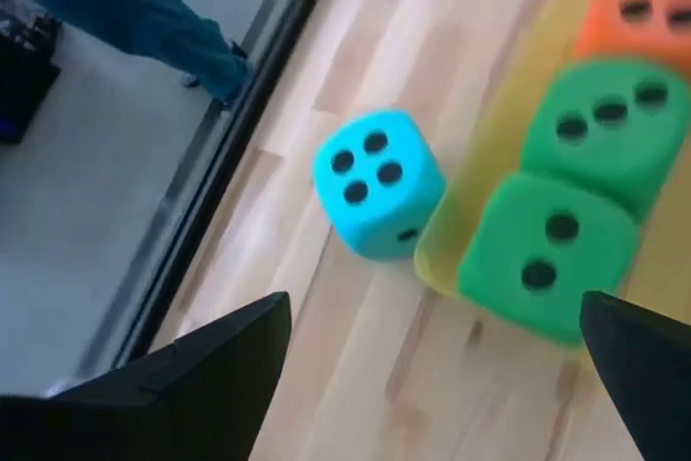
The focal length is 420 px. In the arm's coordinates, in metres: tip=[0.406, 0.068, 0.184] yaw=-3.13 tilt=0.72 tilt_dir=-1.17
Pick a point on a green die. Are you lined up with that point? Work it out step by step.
Green die: at (554, 242)
Spot straight below the gripper: (505, 343)
Error right in the picture ≈ 0.036 m
Error up in the picture ≈ 0.045 m
Picture right, in the arm's axes = (cos(yaw), sin(yaw)) = (cos(-3.13), sin(-3.13)) = (-1.000, -0.012)
Picture up, in the arm's axes = (-sin(yaw), cos(yaw)) = (0.012, -1.000)
Move = error right × picture right + error up × picture up = 0.036 × (-1.000, -0.012) + 0.045 × (0.012, -1.000) = (-0.035, -0.045) m
Goal = tip + move = (0.406, 0.068) + (-0.035, -0.045) = (0.371, 0.023) m
Distance to move = √((-0.035)² + (-0.045)²) = 0.057 m
Lined up (within 0.02 m)? 0.057 ≥ 0.02, so no
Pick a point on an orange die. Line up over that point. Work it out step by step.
Orange die: at (680, 32)
Spot straight below the gripper: (505, 343)
Error right in the picture ≈ 0.113 m
Error up in the picture ≈ 0.158 m
Picture right, in the arm's axes = (cos(yaw), sin(yaw)) = (cos(-3.13), sin(-3.13)) = (-1.000, -0.012)
Picture up, in the arm's axes = (-sin(yaw), cos(yaw)) = (0.012, -1.000)
Move = error right × picture right + error up × picture up = 0.113 × (-1.000, -0.012) + 0.158 × (0.012, -1.000) = (-0.111, -0.159) m
Goal = tip + move = (0.406, 0.068) + (-0.111, -0.159) = (0.295, -0.091) m
Distance to move = √((-0.111)² + (-0.159)²) = 0.194 m
Already lined up (within 0.02 m)? 0.194 ≥ 0.02, so no
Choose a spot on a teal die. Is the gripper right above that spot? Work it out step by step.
Teal die: at (378, 177)
Spot straight below the gripper: (505, 343)
Error right in the picture ≈ -0.065 m
Error up in the picture ≈ 0.099 m
Picture right, in the arm's axes = (cos(yaw), sin(yaw)) = (cos(-3.13), sin(-3.13)) = (-1.000, -0.012)
Picture up, in the arm's axes = (-sin(yaw), cos(yaw)) = (0.012, -1.000)
Move = error right × picture right + error up × picture up = -0.065 × (-1.000, -0.012) + 0.099 × (0.012, -1.000) = (0.066, -0.098) m
Goal = tip + move = (0.406, 0.068) + (0.066, -0.098) = (0.472, -0.030) m
Distance to move = √(0.066² + (-0.098)²) = 0.118 m
Lined up (within 0.02 m)? 0.118 ≥ 0.02, so no
